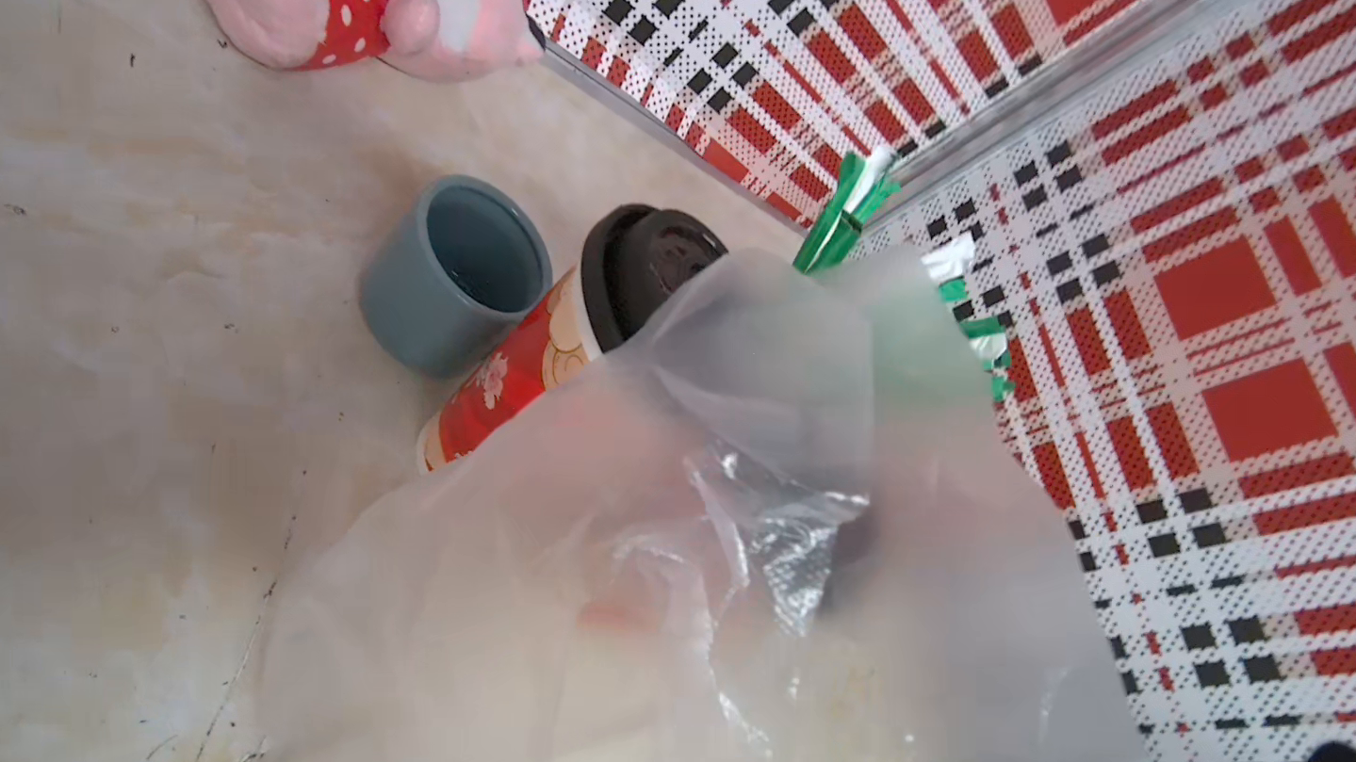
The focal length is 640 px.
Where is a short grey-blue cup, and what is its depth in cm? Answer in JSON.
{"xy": [428, 327], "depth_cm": 31.4}
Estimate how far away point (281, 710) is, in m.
0.261
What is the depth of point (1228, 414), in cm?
56.2
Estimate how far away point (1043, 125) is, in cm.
69.1
